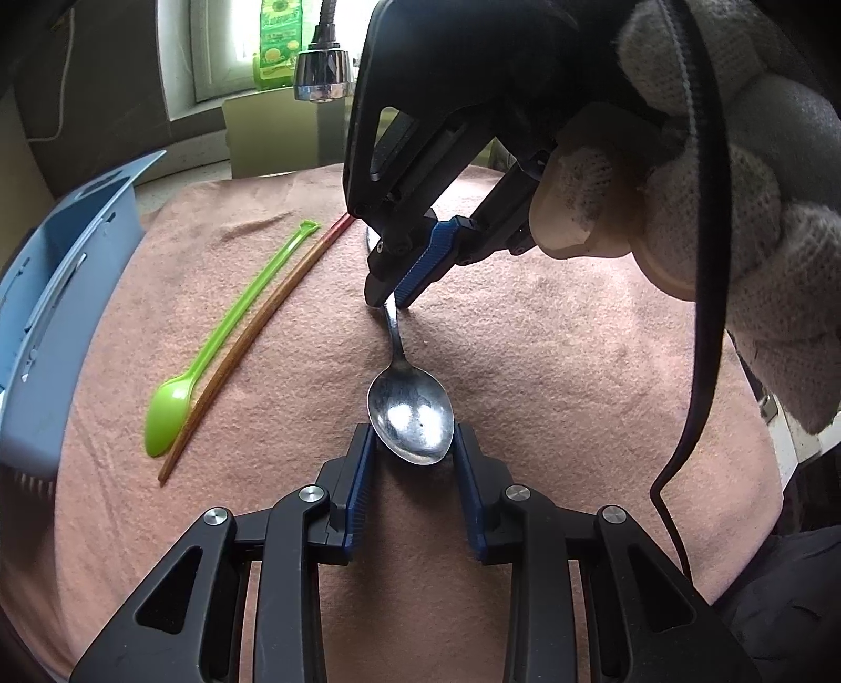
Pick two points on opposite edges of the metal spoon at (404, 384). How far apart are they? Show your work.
Physical size ~ 2.8 cm
Endpoints: (367, 406), (427, 372)
Apparent size = sqrt((427 - 367)**2 + (406 - 372)**2) = 69 px
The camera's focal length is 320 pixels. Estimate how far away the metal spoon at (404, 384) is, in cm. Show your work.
Depth = focal length * physical size / apparent size = 320 * 2.8 / 69 = 13.0 cm
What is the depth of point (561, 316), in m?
0.18
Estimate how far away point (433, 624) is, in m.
0.09
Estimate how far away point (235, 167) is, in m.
0.29
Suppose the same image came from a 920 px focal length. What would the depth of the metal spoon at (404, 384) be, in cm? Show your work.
Depth = focal length * physical size / apparent size = 920 * 2.8 / 69 = 37.3 cm
